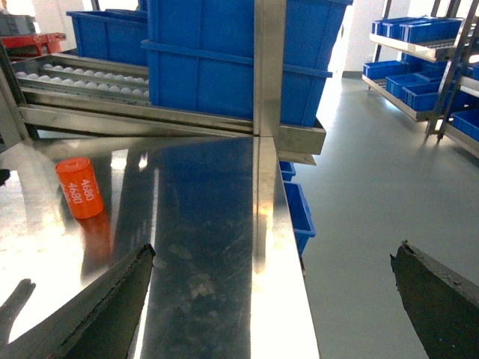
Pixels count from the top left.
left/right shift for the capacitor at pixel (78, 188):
Left 25.1 cm.
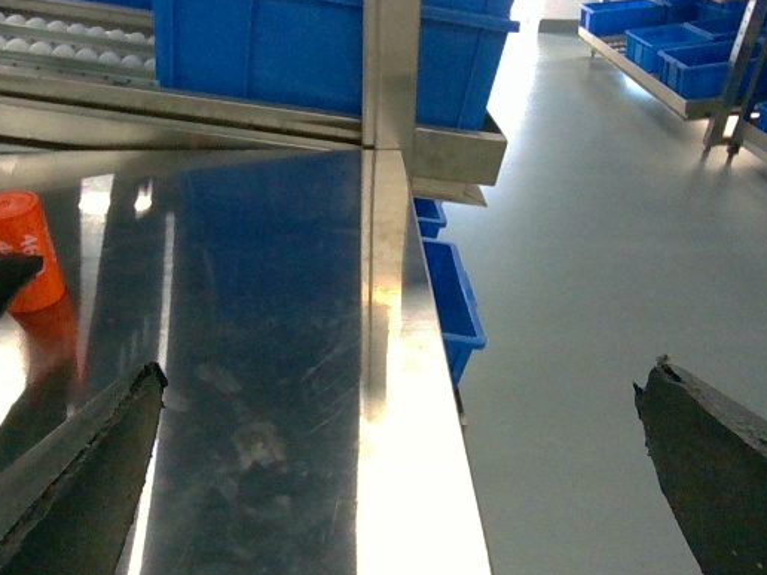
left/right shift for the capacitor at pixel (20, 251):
Left 24.7 cm.
